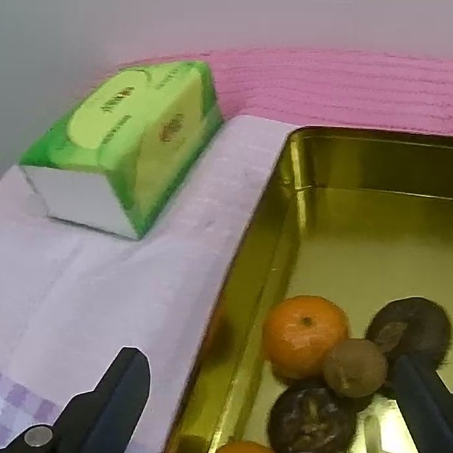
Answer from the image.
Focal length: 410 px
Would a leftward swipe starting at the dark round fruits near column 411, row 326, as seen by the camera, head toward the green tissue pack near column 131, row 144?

yes

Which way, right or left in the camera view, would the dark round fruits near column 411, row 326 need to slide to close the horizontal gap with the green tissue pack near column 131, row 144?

left

